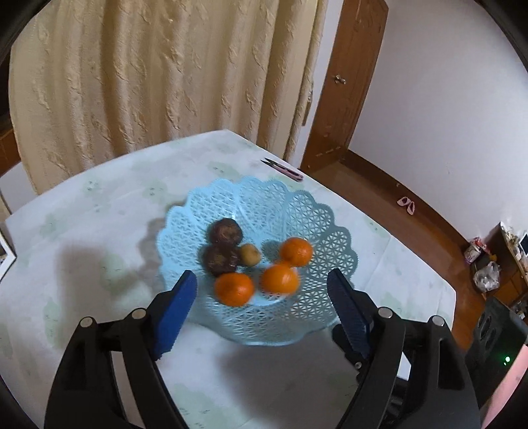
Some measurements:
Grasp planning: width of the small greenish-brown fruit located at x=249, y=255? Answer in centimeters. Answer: 2.4 cm or so.
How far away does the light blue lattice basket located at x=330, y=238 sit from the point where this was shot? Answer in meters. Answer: Estimated at 0.251 m.
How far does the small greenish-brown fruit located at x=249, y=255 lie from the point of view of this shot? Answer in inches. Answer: The camera is 9.0 in from the small greenish-brown fruit located at x=249, y=255.
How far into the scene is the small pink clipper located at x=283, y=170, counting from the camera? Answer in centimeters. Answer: 42.1 cm.
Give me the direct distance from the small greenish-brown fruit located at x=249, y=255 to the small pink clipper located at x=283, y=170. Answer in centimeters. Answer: 24.8 cm or so.
